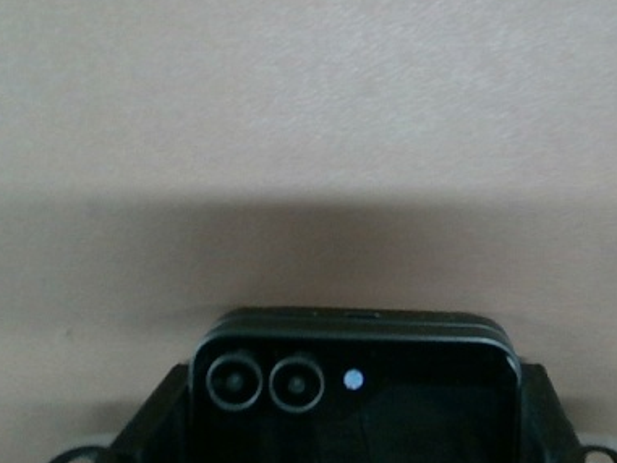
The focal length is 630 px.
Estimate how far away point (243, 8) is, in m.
0.150
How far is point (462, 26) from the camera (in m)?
0.152
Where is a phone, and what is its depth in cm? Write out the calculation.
Position in the image: (339, 420)
Edges: (191, 420), (519, 420)
Size in the image = 519 − 191 = 328 px
Actual size ≈ 6.9 cm
Distance from the camera = focal length × actual size / size in the image = 630 × 6.9 / 328 = 13.3 cm
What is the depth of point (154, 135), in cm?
15.0
